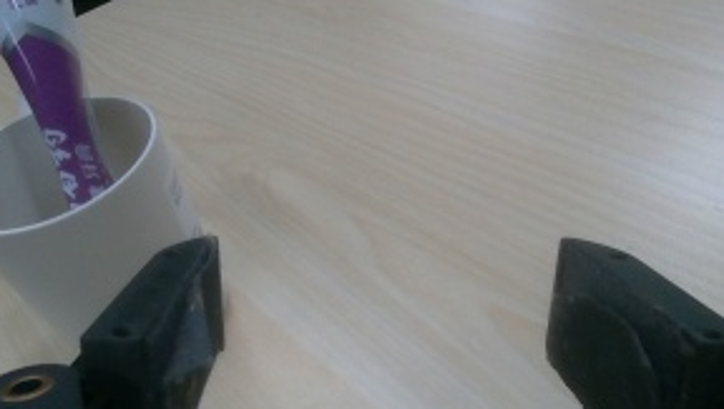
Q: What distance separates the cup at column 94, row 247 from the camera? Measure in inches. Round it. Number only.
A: 7
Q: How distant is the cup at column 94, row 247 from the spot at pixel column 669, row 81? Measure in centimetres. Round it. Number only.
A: 33
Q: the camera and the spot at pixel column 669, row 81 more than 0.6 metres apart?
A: no
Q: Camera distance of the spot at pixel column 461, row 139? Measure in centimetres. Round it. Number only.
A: 32
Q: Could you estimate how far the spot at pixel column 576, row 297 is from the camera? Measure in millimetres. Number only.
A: 92
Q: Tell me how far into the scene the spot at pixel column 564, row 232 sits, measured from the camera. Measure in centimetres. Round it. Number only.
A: 26
